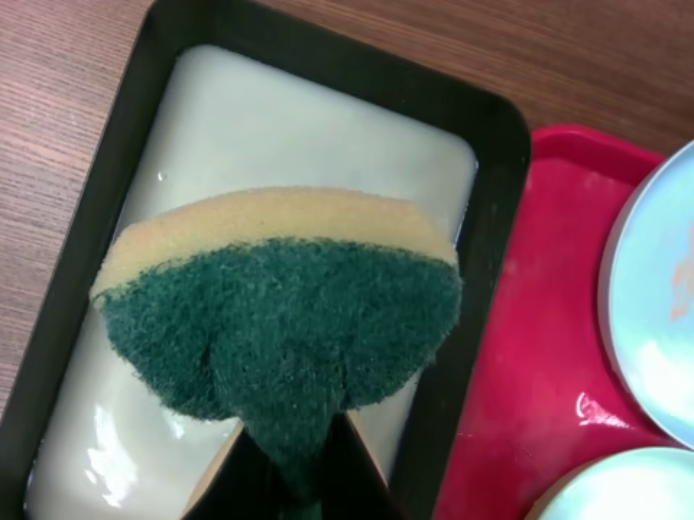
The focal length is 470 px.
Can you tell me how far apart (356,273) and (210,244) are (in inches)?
0.81

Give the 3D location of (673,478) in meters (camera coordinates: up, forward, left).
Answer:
(-0.121, 0.274, -0.178)

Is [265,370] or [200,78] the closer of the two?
[265,370]

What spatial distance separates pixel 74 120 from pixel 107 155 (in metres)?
0.05

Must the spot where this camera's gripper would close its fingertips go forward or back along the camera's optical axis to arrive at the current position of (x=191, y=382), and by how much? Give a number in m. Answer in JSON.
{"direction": "back", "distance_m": 0.025}

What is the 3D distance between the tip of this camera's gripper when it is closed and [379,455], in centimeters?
16.5

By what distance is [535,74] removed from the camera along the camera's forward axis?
0.28m

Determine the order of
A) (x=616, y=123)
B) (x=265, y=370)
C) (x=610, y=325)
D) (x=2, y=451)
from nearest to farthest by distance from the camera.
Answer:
(x=265, y=370)
(x=2, y=451)
(x=610, y=325)
(x=616, y=123)

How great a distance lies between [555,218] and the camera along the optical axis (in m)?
0.28

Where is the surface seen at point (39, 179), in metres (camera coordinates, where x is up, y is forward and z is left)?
(0.040, 0.217, 0.152)

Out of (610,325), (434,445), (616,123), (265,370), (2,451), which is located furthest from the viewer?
(616,123)

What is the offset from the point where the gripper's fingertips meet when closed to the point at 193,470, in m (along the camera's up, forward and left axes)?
(-0.070, 0.129, 0.065)

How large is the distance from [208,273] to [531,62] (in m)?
0.28

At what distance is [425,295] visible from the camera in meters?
0.07

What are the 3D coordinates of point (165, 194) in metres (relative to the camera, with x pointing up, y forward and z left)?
(0.033, 0.228, 0.091)

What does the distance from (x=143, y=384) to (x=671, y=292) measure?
29.0cm

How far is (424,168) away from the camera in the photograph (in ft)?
0.85

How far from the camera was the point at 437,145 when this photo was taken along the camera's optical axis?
0.26 meters

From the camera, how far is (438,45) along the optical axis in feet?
0.88

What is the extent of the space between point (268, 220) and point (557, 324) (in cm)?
24.5

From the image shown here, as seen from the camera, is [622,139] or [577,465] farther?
[622,139]

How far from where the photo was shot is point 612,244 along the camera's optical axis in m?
0.27

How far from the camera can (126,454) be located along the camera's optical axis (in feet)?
0.71

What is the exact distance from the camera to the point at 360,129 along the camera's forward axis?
0.25 metres

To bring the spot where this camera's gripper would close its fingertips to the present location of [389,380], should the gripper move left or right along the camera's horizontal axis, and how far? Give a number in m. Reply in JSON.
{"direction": "right", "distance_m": 0.017}

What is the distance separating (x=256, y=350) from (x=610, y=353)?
257mm

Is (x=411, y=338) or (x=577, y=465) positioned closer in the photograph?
(x=411, y=338)
